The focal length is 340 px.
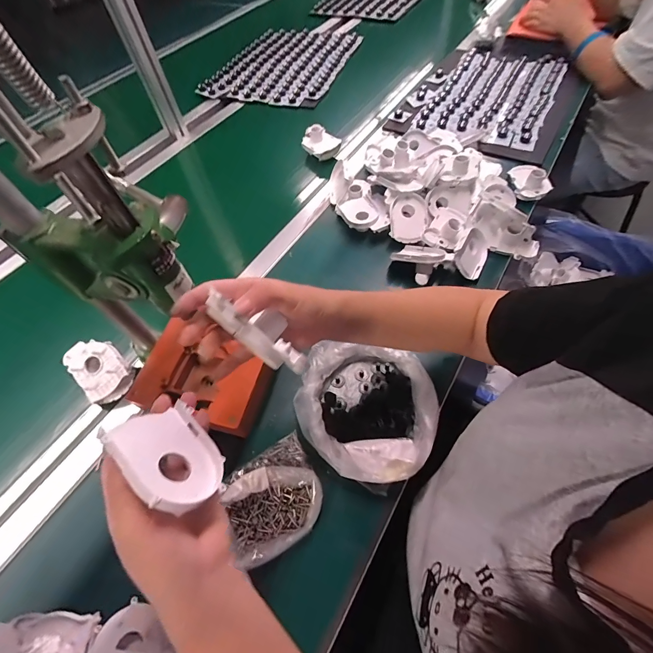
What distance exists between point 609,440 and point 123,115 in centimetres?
211.4

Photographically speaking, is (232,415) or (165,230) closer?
(165,230)

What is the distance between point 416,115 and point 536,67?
1.139ft

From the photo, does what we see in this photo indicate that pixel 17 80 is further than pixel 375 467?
No

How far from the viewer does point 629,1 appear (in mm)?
854

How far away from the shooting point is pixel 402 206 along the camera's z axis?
0.593 metres

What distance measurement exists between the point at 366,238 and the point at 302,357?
407 mm

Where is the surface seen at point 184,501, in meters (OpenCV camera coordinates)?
(-0.091, 0.113, 0.217)

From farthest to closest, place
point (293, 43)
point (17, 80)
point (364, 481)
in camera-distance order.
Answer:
point (293, 43), point (364, 481), point (17, 80)

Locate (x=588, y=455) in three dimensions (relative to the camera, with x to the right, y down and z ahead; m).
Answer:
(0.175, 0.086, 0.225)

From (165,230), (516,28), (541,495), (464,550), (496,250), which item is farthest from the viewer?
(516,28)

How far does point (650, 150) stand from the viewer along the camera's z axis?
2.793 feet

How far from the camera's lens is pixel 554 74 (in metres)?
0.806

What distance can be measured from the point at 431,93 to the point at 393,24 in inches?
19.69

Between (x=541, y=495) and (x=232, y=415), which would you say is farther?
(x=232, y=415)

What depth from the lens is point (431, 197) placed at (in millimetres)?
614

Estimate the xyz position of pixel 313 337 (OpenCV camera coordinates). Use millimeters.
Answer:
(-12, 11, 320)

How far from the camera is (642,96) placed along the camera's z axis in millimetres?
771

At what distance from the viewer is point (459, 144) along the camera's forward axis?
2.170ft

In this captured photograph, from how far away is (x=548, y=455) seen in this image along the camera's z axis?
0.831 ft

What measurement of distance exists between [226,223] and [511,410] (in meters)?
0.967

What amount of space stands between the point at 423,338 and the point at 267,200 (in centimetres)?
83.5

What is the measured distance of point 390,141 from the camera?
0.705 m
